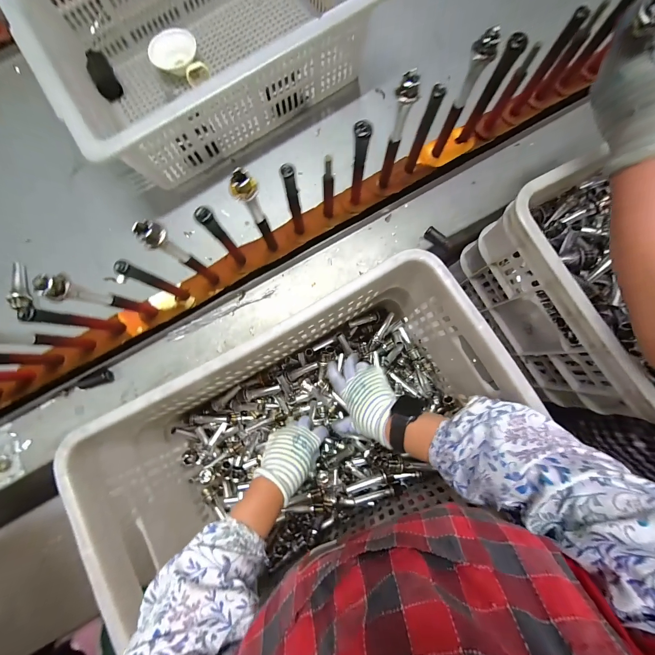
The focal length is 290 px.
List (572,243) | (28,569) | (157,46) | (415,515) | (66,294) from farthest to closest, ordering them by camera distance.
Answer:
(28,569)
(157,46)
(572,243)
(66,294)
(415,515)

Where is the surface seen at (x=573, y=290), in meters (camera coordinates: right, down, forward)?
(0.302, -0.045, 0.353)

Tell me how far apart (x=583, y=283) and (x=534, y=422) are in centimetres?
25.2

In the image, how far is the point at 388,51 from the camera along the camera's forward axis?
0.54m

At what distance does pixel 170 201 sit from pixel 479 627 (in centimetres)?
68.2

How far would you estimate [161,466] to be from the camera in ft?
1.58

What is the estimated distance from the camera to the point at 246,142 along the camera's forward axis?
1.719ft

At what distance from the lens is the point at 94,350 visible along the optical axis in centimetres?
44.8

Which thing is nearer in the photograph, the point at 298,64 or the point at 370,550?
the point at 370,550

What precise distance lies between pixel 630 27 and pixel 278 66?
0.41 metres

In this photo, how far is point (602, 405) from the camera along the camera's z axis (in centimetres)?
42.7

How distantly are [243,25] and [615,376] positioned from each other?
90.3cm

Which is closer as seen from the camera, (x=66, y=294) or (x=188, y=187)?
(x=66, y=294)

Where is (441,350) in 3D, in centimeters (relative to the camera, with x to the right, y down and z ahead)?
(18.7, 3.8, 47.2)

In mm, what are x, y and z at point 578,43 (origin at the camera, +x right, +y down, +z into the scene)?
(369, -417, 422)

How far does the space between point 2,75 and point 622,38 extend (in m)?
1.05

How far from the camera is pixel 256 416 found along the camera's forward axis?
0.55m

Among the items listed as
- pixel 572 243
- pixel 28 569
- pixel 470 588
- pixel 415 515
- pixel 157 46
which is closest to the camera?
pixel 470 588

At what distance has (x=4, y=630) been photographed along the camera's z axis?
0.74m

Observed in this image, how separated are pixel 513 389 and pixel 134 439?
541 millimetres

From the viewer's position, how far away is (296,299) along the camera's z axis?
471mm

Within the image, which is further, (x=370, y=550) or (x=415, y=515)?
(x=415, y=515)

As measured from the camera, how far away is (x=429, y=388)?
1.783ft
